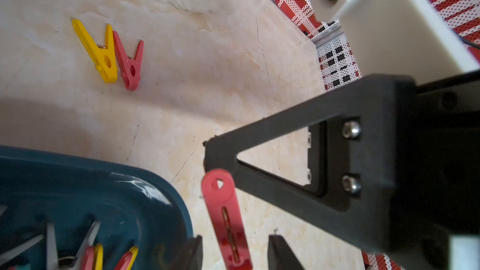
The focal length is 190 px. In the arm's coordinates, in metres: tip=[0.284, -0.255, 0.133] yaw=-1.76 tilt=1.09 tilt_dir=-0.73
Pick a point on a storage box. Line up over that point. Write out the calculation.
Storage box: pixel (149, 175)
Spot straight below the gripper: (148, 236)
Offset right in the image ≈ -0.025 m
Offset up in the image ≈ 0.037 m
Image right, in the arm's axes = (cos(yaw), sin(yaw)) = (cos(-1.76), sin(-1.76)) = (-0.188, -0.982)
Image up, in the arm's axes = (-sin(yaw), cos(yaw)) = (0.982, -0.188)
Move = offset right * image right + offset up * image up = -0.025 * (-0.188, -0.982) + 0.037 * (0.982, -0.188) = (0.041, 0.018) m
Goal = tip + move = (0.284, -0.255) + (0.041, 0.018) = (0.325, -0.237) m
Distance to move = sqrt(0.041^2 + 0.018^2) = 0.045 m
Lined up before moving (within 0.02 m)? 0.045 >= 0.02, so no
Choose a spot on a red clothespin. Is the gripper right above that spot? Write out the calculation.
Red clothespin: pixel (225, 223)
Spot straight below the gripper: (148, 236)
Offset right in the image ≈ -0.019 m (measured parallel to the ground, though from here the point appears right of the landing spot)
Offset up in the image ≈ 0.010 m
Image right, in the arm's axes = (cos(yaw), sin(yaw)) = (cos(-1.76), sin(-1.76)) = (-0.188, -0.982)
Image up, in the arm's axes = (-sin(yaw), cos(yaw)) = (0.982, -0.188)
Move = offset right * image right + offset up * image up = -0.019 * (-0.188, -0.982) + 0.010 * (0.982, -0.188) = (0.013, 0.017) m
Goal = tip + move = (0.284, -0.255) + (0.013, 0.017) = (0.297, -0.238) m
Distance to move = sqrt(0.013^2 + 0.017^2) = 0.021 m
Lined up (within 0.02 m)? 0.021 >= 0.02, so no
